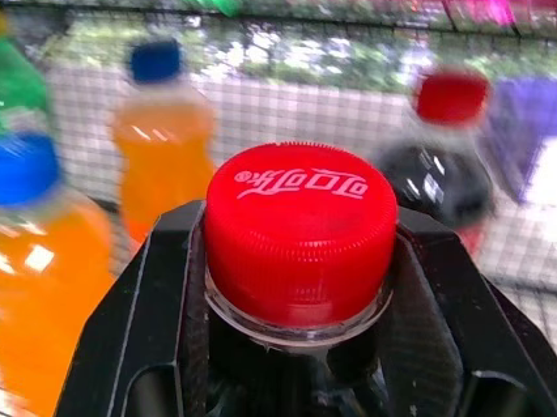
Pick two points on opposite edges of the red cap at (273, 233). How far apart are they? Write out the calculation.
Real span: about 2.7 cm
Edge pixels: (206, 230), (394, 240)
Apparent span = sqrt((394 - 206)^2 + (240 - 230)^2) = 188 px
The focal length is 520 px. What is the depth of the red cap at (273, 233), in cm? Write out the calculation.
Distance from the camera = focal length * real span / apparent span = 520 * 2.7 / 188 = 7.5 cm
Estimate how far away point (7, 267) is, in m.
0.19
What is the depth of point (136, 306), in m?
0.07
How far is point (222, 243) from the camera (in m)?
0.07
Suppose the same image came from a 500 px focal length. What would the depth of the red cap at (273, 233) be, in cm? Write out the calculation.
Distance from the camera = focal length * real span / apparent span = 500 * 2.7 / 188 = 7.2 cm
